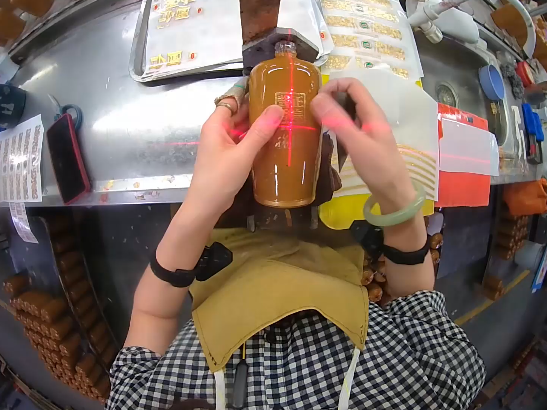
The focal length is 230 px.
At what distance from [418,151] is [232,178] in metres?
0.347

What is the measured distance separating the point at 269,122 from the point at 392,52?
0.344m

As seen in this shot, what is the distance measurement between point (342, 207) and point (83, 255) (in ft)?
4.386

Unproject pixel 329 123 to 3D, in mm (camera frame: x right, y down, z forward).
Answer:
(48, -69, 186)

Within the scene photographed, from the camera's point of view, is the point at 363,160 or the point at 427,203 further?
the point at 427,203

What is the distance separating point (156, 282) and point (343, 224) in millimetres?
289

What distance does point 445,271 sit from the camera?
44.19 inches

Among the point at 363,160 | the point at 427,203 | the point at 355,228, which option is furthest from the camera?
the point at 427,203

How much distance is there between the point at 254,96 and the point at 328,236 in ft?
1.105

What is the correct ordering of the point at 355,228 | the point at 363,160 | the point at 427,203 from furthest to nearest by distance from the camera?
the point at 427,203 → the point at 355,228 → the point at 363,160

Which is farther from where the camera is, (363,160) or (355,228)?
(355,228)

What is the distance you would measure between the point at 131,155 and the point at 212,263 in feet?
0.745

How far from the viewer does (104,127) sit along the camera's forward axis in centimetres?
31.7

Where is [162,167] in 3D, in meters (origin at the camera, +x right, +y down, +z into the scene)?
(-0.179, -0.058, 0.339)

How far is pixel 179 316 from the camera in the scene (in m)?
0.314

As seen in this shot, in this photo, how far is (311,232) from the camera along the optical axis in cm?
46.6

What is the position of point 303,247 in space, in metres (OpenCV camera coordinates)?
(0.053, 0.075, 0.403)

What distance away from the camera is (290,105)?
8.35 inches

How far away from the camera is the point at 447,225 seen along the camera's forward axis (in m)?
1.076

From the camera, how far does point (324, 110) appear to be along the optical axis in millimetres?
185

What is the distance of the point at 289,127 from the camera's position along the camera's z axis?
219mm

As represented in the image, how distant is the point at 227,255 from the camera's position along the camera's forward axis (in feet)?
1.022
